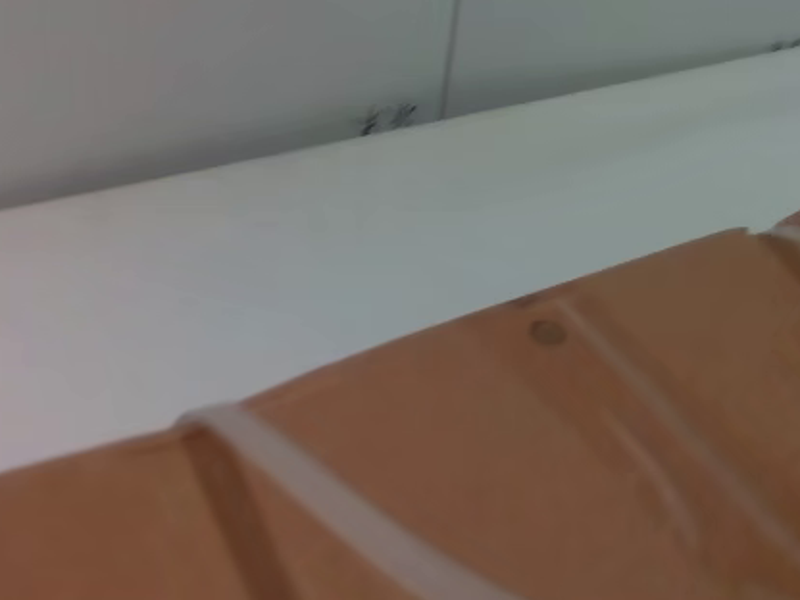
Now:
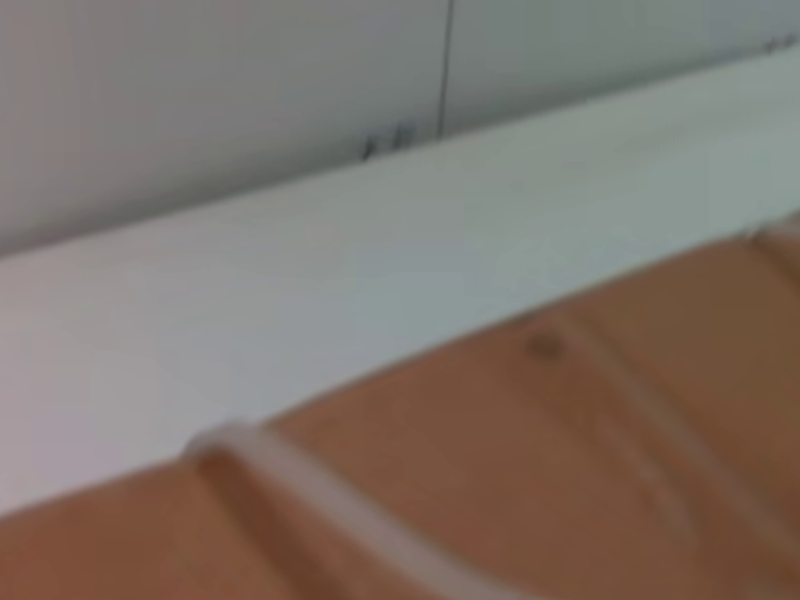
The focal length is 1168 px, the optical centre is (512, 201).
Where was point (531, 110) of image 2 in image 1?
[536, 96]
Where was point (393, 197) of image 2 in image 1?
[393, 175]
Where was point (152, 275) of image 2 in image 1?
[144, 241]
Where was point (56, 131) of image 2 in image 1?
[52, 88]
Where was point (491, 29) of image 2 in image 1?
[500, 11]
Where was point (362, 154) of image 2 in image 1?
[363, 130]
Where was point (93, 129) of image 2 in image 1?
[90, 88]
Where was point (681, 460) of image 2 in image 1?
[681, 457]
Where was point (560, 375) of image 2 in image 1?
[560, 364]
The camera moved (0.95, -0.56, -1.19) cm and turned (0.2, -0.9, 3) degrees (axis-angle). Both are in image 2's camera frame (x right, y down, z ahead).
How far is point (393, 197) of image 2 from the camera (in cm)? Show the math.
Match in image 1: (393, 175)
Lens distortion: small
Corrected for the turn = (393, 175) rotated by (-0.2, 0.9, -3) degrees = (410, 185)
Shift in x = 410 - 393 = 17 px
Pixels from centre = 410 - 512 = -102 px
Depth = (focal length * move right - pixels from centre * move ahead) / shift = (1168 * 0.95 - (-102) * (-1.19)) / 17 = (1109.6 - 121.38) / 17 = 988.22 / 17 = 58.1 cm
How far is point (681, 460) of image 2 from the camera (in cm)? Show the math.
Match in image 1: (681, 457)
Lens distortion: small
Corrected for the turn = (681, 457) rotated by (-0.2, 0.9, -3) degrees = (713, 452)
Shift in x = 713 - 681 = 32 px
Pixels from centre = 713 - 512 = 201 px
Depth = (focal length * move right - pixels from centre * move ahead) / shift = (1168 * 0.95 - 201 * (-1.19)) / 32 = (1109.6 - (-239.19)) / 32 = 1348.79 / 32 = 42.1 cm
